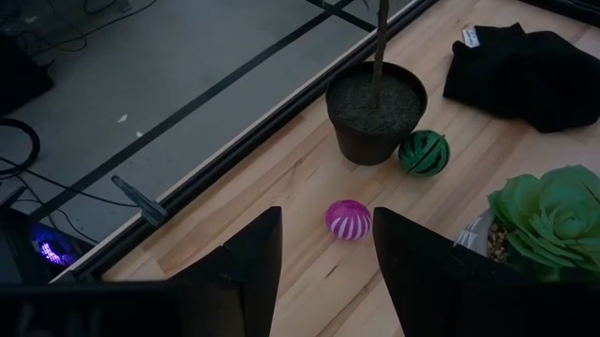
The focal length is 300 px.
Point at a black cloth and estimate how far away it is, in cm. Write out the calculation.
Pixel: (526, 78)
Edge pixels: (512, 117), (544, 31)
Size in the image = √((544 − 512)² + (117 − 31)²) = 92 px
True size ≈ 12.8 cm
Distance from the camera = focal length × true size ÷ size in the image = 300 × 12.8 ÷ 92 = 41.7 cm
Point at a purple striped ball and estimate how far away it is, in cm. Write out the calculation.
Pixel: (347, 214)
Edge pixels: (348, 199), (348, 240)
Size in the image = 240 − 199 = 41 px
True size ≈ 4.7 cm
Distance from the camera = focal length × true size ÷ size in the image = 300 × 4.7 ÷ 41 = 34.4 cm
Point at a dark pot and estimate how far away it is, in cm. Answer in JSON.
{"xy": [367, 149], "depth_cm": 37.9}
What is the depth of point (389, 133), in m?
0.340
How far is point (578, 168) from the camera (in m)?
0.236
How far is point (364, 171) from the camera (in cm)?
42.4
